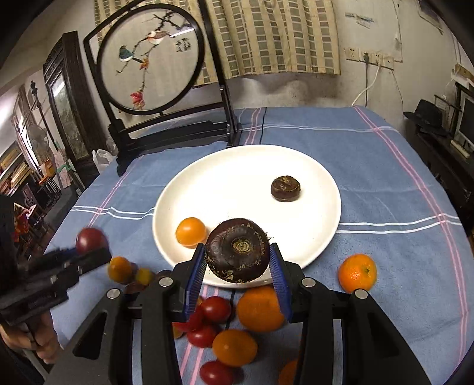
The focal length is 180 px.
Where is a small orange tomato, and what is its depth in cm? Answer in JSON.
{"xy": [191, 232], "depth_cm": 20.5}
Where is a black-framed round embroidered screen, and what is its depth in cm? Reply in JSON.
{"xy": [151, 59], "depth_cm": 28.8}
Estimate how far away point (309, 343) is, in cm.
4.3
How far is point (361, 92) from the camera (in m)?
0.685
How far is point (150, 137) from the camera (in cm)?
44.5
